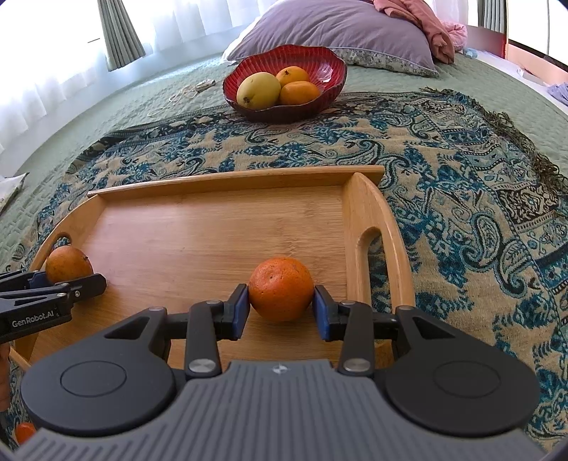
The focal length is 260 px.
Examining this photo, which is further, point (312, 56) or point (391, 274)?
point (312, 56)

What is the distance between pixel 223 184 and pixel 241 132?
0.462ft

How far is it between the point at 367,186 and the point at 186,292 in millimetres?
166

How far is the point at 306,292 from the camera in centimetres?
13.0

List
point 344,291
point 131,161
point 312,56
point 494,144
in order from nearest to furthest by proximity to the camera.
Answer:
point 344,291 < point 494,144 < point 131,161 < point 312,56

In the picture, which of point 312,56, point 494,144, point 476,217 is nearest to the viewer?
point 476,217

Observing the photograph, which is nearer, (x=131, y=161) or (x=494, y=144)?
(x=494, y=144)

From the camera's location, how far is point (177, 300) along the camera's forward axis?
187mm

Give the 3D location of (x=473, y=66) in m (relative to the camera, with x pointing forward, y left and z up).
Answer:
(0.622, -0.677, 0.567)

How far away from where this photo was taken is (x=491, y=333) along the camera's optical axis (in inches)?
5.01

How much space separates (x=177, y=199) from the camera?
27.4 cm

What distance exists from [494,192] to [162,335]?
12.02 inches

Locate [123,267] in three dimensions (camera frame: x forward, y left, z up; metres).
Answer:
(0.219, 0.152, -0.040)

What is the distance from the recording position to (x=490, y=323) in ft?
0.43

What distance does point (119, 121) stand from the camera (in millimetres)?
615

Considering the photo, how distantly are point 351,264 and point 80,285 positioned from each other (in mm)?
212

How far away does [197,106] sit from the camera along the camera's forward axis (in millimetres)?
542

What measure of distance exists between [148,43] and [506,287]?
190.8 cm

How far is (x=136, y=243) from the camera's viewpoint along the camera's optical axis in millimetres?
239

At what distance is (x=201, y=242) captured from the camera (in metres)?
0.23

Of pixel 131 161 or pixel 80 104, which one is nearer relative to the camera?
pixel 131 161

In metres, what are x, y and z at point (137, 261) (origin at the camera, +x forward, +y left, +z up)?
(0.221, 0.136, -0.034)

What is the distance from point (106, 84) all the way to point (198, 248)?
5.548 ft
